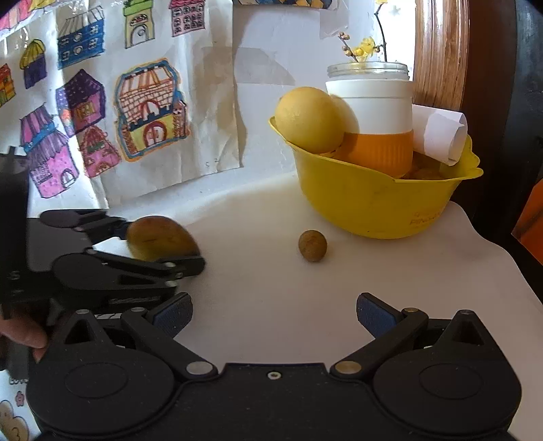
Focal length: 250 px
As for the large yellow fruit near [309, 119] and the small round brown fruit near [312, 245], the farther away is the small round brown fruit.
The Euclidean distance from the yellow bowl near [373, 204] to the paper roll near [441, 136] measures 109 mm.
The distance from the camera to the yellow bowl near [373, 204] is 192 mm.
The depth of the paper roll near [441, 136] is 194 mm.
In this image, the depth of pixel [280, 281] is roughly 220 mm.
